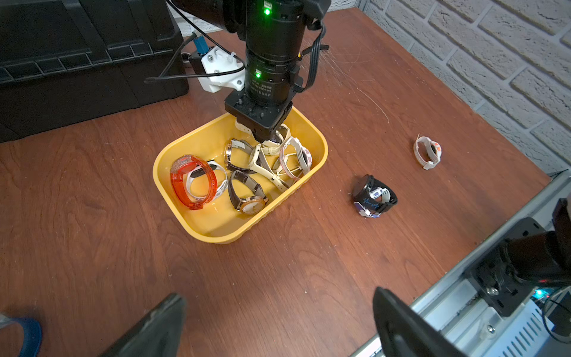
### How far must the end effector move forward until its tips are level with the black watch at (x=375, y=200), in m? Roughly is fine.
0.22

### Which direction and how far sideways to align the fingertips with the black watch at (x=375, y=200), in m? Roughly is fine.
right: 0.15

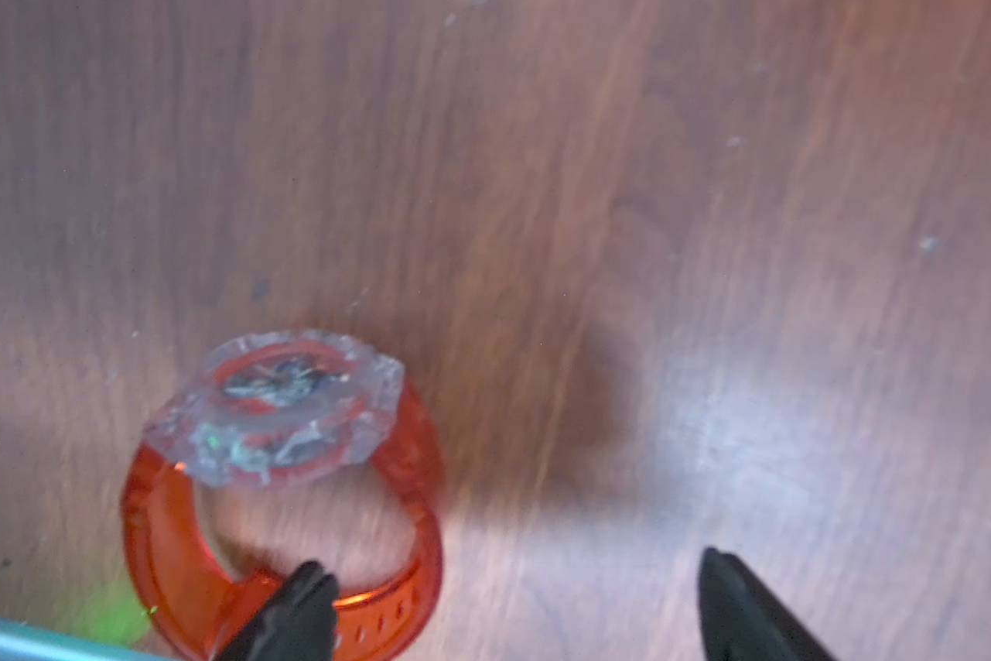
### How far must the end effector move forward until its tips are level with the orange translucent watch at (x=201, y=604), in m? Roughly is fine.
0.01

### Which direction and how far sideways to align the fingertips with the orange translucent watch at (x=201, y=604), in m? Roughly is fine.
left: 0.07

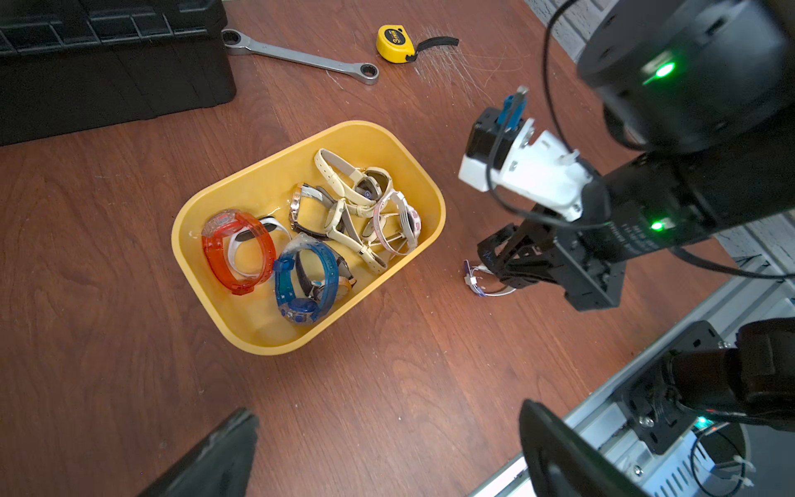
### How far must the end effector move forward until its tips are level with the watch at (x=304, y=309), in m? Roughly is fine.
0.15

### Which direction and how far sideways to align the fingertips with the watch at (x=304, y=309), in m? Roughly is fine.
left: 0.08

